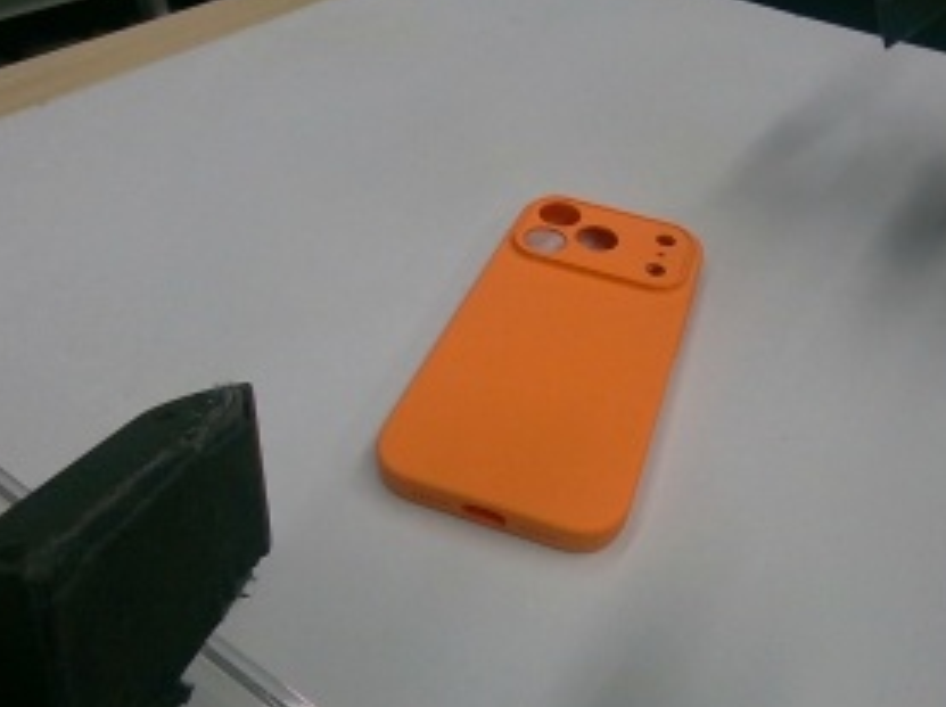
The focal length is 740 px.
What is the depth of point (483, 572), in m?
0.197
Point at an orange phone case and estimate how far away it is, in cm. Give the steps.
Location: (544, 370)
Edge pixels: (440, 335), (660, 399)
Apparent size = sqrt((660 - 440)**2 + (399 - 335)**2) = 229 px
True size ~ 7.4 cm
Depth = focal length * true size / apparent size = 740 * 7.4 / 229 = 23.9 cm
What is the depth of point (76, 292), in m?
0.258
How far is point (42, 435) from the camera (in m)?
0.213
